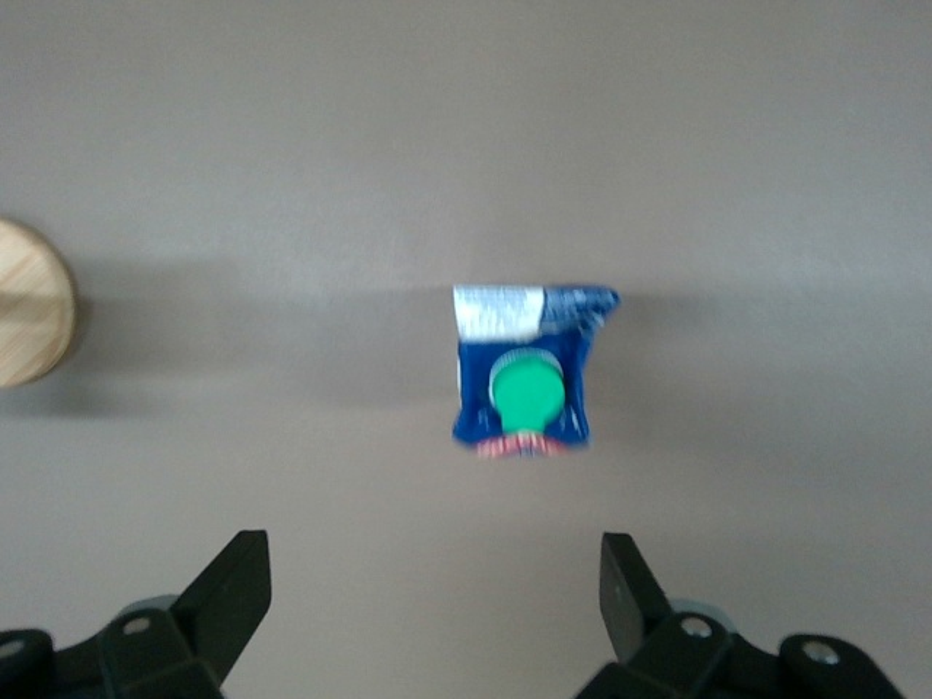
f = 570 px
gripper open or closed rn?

The gripper is open, with its two fingers spread wide apart.

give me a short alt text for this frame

A wrist camera looks down at a few small objects on a plain grey surface.

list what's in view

blue packet, green disc, round wooden piece, black gripper fingers

Which way and how far, horizontally and vertically, to line the fingers up with the round wooden disc at (26, 303)? Reply in plain English.

32.7 cm left and 7.9 cm up.

